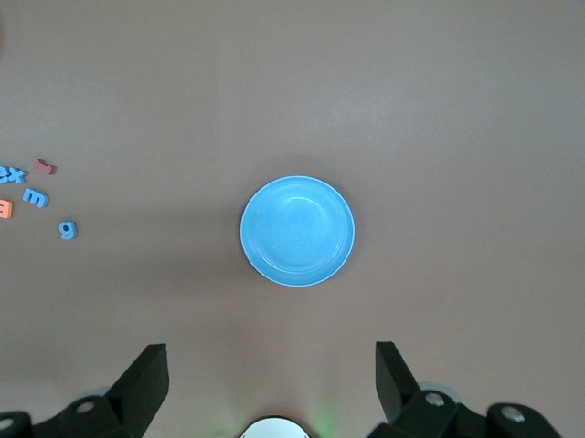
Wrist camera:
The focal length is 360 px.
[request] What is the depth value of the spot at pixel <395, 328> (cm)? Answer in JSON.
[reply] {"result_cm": 67.4}
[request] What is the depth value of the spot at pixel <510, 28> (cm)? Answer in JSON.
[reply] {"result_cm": 57.2}
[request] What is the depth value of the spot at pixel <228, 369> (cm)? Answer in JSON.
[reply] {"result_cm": 69.4}
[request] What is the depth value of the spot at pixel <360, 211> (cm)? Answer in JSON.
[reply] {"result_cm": 63.2}
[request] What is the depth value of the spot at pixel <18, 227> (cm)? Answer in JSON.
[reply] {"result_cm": 64.2}
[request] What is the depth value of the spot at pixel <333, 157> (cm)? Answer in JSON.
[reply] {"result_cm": 61.5}
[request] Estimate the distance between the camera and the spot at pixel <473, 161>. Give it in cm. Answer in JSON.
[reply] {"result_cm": 61.3}
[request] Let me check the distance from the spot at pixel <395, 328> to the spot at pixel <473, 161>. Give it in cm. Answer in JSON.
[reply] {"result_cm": 34.0}
